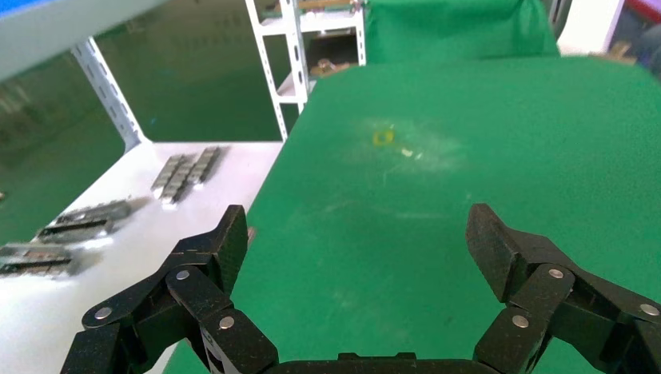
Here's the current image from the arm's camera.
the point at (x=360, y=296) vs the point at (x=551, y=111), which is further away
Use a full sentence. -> Looking at the point at (x=360, y=296) and the point at (x=551, y=111), the one further back is the point at (x=551, y=111).
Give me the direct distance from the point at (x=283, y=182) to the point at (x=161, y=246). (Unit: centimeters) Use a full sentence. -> In the real scene, the point at (x=283, y=182) and the point at (x=161, y=246) are separated by 24.9 cm, point to point.
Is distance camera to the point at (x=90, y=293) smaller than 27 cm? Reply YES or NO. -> NO
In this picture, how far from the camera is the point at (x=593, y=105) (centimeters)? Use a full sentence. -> The z-distance from the camera to the point at (x=593, y=105) is 53.4 cm.
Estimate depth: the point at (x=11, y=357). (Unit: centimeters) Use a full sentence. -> In camera coordinates, the point at (x=11, y=357) has a depth of 45.2 cm.
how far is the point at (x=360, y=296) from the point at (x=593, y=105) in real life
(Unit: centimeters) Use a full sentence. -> The actual distance between the point at (x=593, y=105) and the point at (x=360, y=296) is close to 48.7 cm.
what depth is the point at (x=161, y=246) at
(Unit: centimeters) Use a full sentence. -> The point at (x=161, y=246) appears at a camera distance of 56.4 cm.
